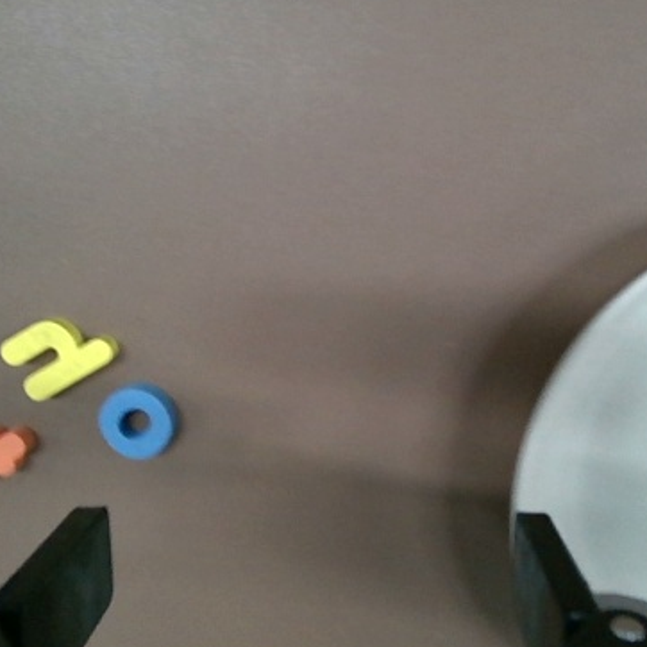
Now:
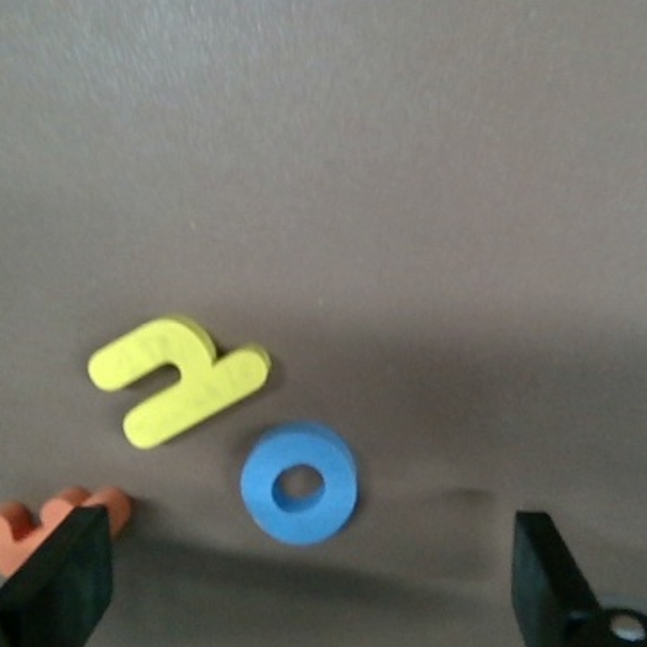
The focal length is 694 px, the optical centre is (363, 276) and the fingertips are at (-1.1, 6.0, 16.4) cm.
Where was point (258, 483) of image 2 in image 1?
[109, 421]
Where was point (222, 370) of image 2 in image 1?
[84, 353]
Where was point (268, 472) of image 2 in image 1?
[115, 414]
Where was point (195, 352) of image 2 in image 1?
[67, 341]
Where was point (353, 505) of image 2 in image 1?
[171, 435]
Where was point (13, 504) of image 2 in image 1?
out of view
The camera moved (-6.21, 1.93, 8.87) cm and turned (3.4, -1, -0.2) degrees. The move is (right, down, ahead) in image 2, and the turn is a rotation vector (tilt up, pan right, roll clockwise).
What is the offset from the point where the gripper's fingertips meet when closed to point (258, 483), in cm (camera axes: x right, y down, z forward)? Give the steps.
In image 1: (109, 421)
Lens distortion: small
With the camera's turn undone = (109, 421) rotated by (-3.4, 1, 0.2) degrees = (119, 463)
Disparity in x = 119 - 258 = -139 px
Pixels from centre = 119 - 363 = -244 px
Depth = (focal length * move right - pixels from centre * move ahead) / disparity = (694 * (-6.21) - (-244) * 8.87) / (-139) = (-4309.74 - (-2164.28)) / (-139) = -2145.46 / (-139) = 15.4 cm
Right of the camera = (x - centre x) * depth / focal length = (258 - 363) * 15.4 / 694 = -2.3 cm
Down from the camera = (y - centre y) * depth / focal length = (483 - 276) * 15.4 / 694 = 4.6 cm
From the fingertips = (right, down, depth) - fingertips = (-2.3, 4.6, 15.4) - (-1.1, 6.0, 16.4) = (-1.2, -1.4, -1.0) cm
Between the fingers? maybe
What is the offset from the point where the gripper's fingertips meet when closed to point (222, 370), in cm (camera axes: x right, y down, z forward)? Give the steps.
In image 1: (84, 353)
Lens distortion: small
With the camera's turn undone = (84, 353) rotated by (-3.4, 1, 0.2) degrees = (95, 393)
Disparity in x = 95 - 222 = -127 px
Pixels from centre = 95 - 363 = -268 px
Depth = (focal length * move right - pixels from centre * move ahead) / disparity = (694 * (-6.21) - (-268) * 8.87) / (-127) = (-4309.74 - (-2377.16)) / (-127) = -1932.58 / (-127) = 15.2 cm
Right of the camera = (x - centre x) * depth / focal length = (222 - 363) * 15.2 / 694 = -3.1 cm
Down from the camera = (y - centre y) * depth / focal length = (370 - 276) * 15.2 / 694 = 2.1 cm
From the fingertips = (right, down, depth) - fingertips = (-3.1, 2.1, 15.2) - (-1.1, 6.0, 16.4) = (-2.0, -3.9, -1.2) cm
Between the fingers? no
